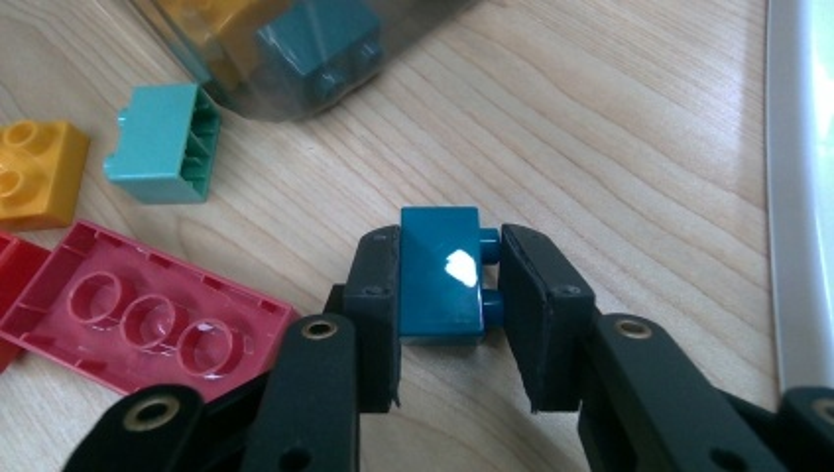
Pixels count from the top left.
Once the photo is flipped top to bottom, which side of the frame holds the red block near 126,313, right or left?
left
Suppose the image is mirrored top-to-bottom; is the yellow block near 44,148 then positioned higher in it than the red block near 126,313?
no
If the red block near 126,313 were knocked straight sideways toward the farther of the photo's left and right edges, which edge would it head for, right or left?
right
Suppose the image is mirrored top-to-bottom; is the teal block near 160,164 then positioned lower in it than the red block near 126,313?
yes
